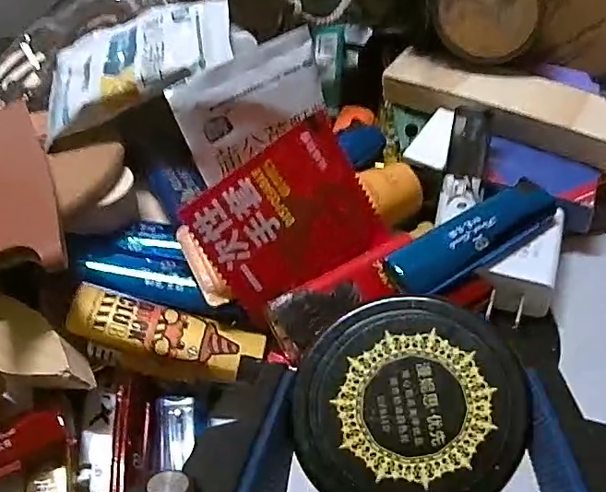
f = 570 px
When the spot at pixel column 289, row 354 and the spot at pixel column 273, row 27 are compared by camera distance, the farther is the spot at pixel column 273, row 27.
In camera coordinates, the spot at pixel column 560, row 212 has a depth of 231 millimetres.
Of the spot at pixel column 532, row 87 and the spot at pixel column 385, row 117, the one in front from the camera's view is the spot at pixel column 532, row 87.
